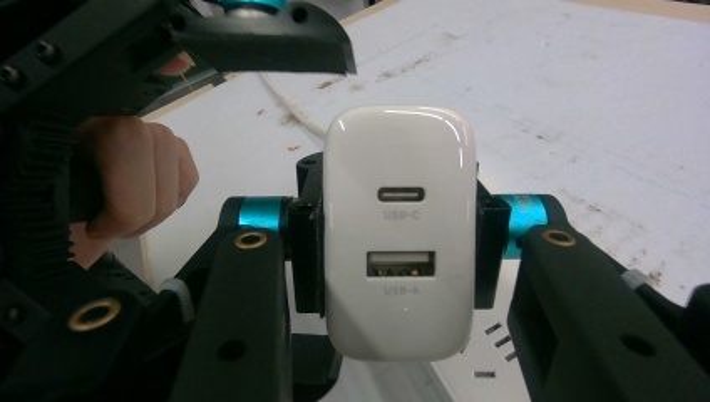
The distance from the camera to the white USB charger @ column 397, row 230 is 3.3in.
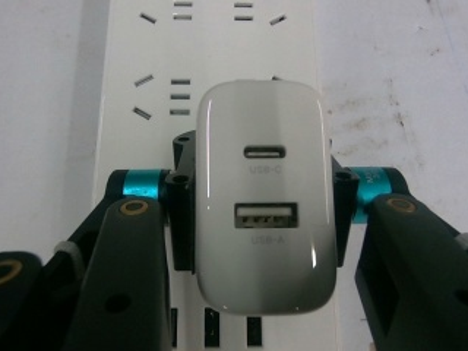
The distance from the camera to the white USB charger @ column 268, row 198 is 2.8in.
